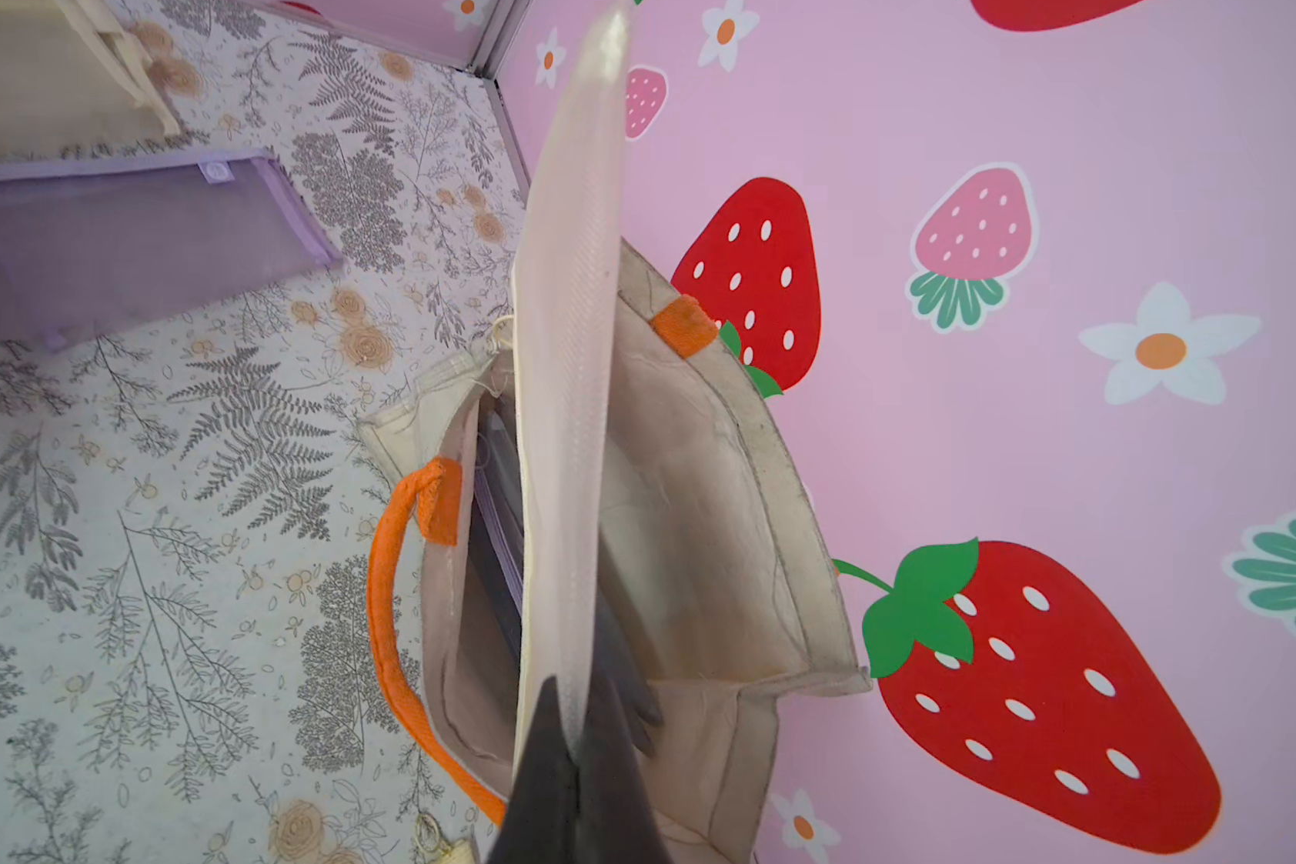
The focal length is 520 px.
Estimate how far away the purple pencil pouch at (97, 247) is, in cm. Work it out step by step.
True size ≈ 12.3 cm
Opposite edges: (92, 160), (103, 332)
Size in pixels = √((103 - 92)² + (332 - 160)²) = 172 px
Distance from the camera = focal length × true size / size in pixels = 520 × 12.3 / 172 = 37.2 cm
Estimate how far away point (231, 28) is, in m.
0.51
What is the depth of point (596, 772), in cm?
7.1
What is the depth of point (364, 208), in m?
0.52
